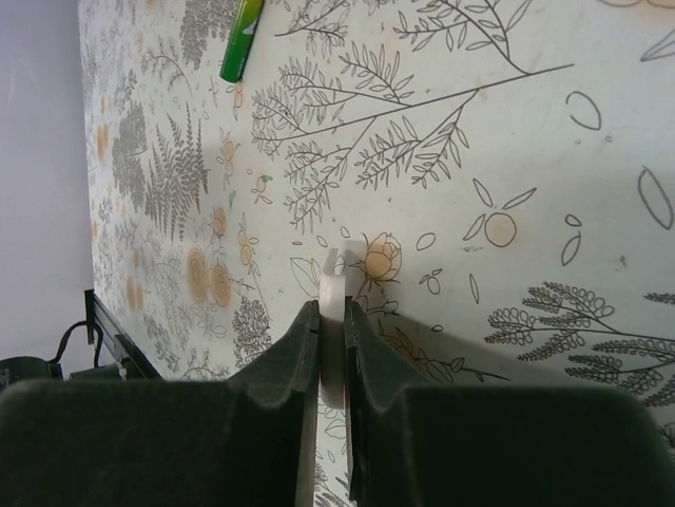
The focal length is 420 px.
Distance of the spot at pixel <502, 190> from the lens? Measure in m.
The camera is 0.109 m from the spot at pixel <502, 190>.
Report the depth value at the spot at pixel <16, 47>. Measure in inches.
The camera is 23.2 in from the spot at pixel <16, 47>.
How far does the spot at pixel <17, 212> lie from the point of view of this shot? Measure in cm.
Close to 61.7 cm.
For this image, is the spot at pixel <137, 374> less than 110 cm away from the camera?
Yes.
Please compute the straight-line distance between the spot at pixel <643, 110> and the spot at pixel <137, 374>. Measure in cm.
Roughly 47.2 cm in a straight line.
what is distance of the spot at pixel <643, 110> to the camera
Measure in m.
The camera is 0.084 m from the spot at pixel <643, 110>.
